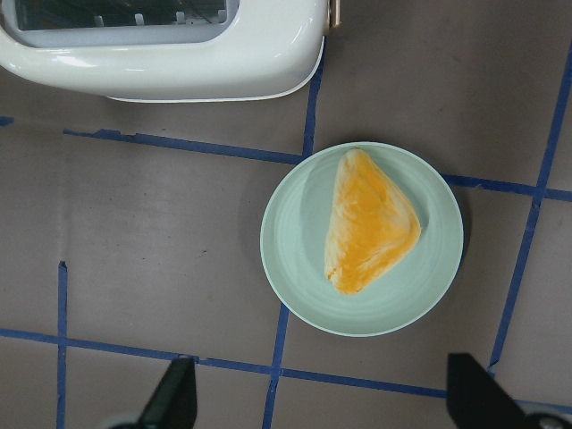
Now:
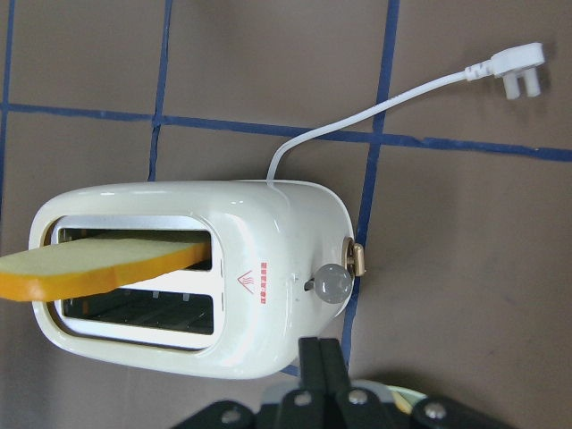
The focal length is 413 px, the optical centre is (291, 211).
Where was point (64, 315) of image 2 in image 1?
[22, 28]
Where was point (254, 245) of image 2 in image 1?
out of view
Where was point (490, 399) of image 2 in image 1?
[438, 151]
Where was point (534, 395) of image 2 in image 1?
[472, 142]
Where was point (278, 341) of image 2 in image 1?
[303, 14]
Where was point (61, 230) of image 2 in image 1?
out of view
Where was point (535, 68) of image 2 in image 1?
out of view
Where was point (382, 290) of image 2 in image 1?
[346, 60]
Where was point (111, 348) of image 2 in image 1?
[95, 53]
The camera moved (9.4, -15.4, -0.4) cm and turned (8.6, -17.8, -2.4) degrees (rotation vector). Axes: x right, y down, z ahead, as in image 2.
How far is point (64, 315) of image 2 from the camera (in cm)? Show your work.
In image 1: (22, 28)
Lens distortion: small
Without the rotation = (22, 28) rotated by (-8.6, 17.8, 2.4) degrees = (192, 109)
Shift in y = 109 − 315 = -206 px
Pixels from centre = 109 − 211 = -102 px
Depth = (focal length × move down − pixels from centre × move ahead) ÷ shift = (413 × (-15.4) − (-102) × (-0.4)) ÷ (-206) = (-6360.2 − 40.8) ÷ (-206) = -6401 ÷ (-206) = 31.1 cm
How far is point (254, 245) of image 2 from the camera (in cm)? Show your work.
In image 1: out of view, so can't triangulate
Estimated depth ≈ 24.6 cm
